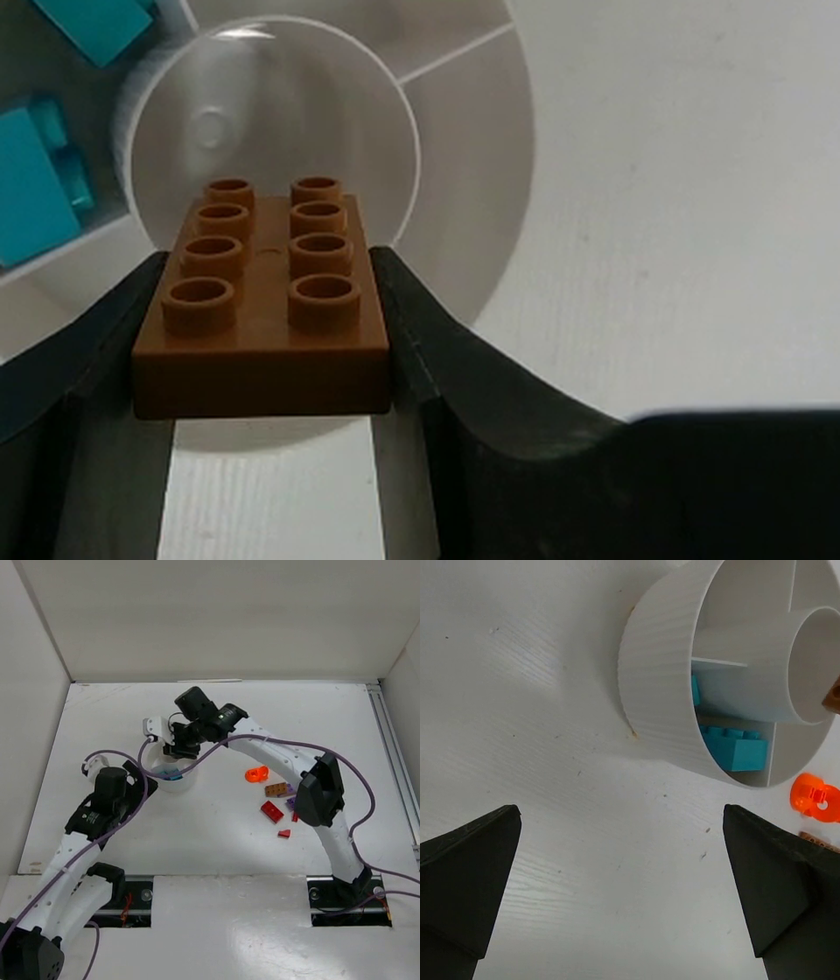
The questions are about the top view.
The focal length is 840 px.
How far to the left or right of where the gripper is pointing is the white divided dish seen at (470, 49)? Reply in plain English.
Just about 4.9 centimetres to the right.

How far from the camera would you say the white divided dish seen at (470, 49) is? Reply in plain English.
21.8 centimetres, roughly.

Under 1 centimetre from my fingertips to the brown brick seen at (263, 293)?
nope

